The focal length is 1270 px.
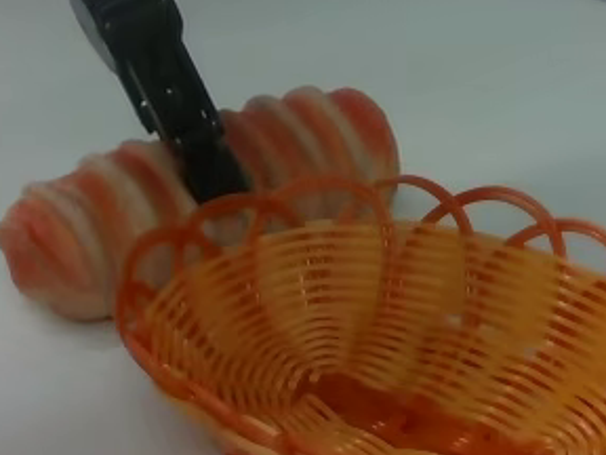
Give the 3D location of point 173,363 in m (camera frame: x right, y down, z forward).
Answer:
(-0.033, 0.034, 0.327)

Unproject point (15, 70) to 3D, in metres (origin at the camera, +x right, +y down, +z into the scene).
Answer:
(-0.147, -0.080, 0.655)

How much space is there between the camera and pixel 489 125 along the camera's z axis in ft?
1.794

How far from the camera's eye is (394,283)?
0.357 meters

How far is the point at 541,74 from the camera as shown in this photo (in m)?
0.599

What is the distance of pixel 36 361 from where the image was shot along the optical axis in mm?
403

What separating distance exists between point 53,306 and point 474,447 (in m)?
0.162

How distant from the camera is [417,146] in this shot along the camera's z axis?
1.743 ft

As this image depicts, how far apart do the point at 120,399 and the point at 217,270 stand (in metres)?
0.056

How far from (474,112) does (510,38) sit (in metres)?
0.102

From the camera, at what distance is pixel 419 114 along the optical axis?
56.3cm

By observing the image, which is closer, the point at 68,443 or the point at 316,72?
the point at 68,443

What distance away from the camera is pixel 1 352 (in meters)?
0.409

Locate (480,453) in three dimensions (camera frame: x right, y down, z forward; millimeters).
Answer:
(46, 58, 329)

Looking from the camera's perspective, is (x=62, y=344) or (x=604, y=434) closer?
(x=604, y=434)

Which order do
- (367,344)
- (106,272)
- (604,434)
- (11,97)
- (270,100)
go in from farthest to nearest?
(11,97)
(270,100)
(106,272)
(367,344)
(604,434)

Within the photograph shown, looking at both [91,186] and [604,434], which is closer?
[604,434]

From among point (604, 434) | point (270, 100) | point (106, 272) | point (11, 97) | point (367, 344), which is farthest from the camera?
point (11, 97)

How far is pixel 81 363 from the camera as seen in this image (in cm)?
40.0

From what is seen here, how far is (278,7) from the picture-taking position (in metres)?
0.729

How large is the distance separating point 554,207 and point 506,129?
78 mm

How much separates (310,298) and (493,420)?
0.202ft

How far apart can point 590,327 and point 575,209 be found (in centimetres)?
14.6
